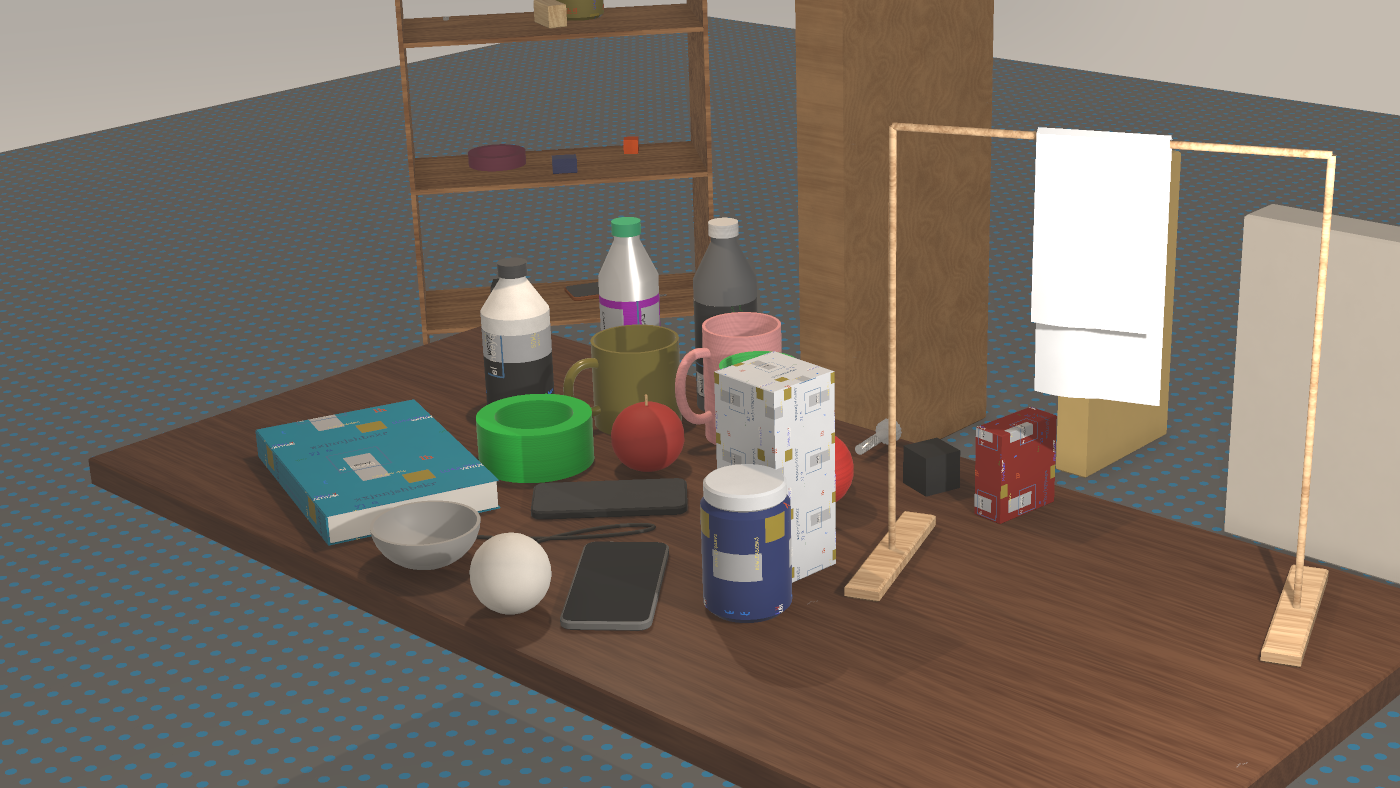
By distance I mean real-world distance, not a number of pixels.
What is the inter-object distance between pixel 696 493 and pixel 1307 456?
0.57 metres

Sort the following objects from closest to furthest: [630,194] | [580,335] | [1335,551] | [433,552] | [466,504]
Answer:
[433,552]
[466,504]
[1335,551]
[580,335]
[630,194]

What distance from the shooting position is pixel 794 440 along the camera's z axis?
1.70 m

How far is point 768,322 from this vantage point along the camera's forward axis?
2.04m

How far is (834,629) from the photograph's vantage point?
1.66 m

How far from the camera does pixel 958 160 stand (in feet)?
12.18

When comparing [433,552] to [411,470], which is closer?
[433,552]

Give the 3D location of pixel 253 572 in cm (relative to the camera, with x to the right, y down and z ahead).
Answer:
(-73.6, 29.4, 342.8)

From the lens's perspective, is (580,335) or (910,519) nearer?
(910,519)

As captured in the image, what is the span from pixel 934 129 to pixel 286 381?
2.85 meters

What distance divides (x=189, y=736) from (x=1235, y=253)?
2.91 metres

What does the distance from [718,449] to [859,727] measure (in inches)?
12.49

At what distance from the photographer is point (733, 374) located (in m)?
1.71

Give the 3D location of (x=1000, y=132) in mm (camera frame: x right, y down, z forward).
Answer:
(233, -202, 1609)

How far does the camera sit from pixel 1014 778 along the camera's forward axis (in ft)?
4.74

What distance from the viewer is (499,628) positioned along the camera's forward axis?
1684mm

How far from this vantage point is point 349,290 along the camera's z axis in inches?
190.85
